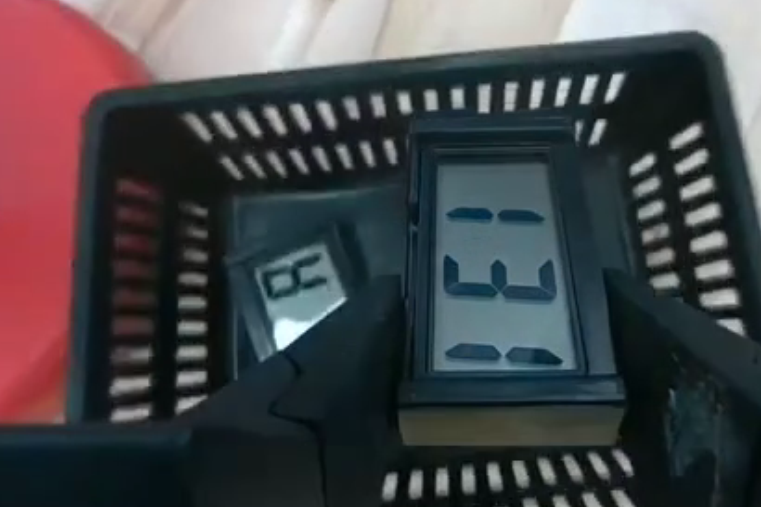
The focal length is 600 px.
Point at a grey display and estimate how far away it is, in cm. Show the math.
Location: (502, 294)
Opposite edges: (435, 266), (563, 266)
Size in the image = 563 - 435 = 128 px
Actual size ≈ 2.1 cm
Distance = focal length * actual size / size in the image = 600 * 2.1 / 128 = 9.8 cm
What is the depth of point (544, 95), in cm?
15.8
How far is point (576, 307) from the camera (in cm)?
9.5
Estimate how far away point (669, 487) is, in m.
0.077
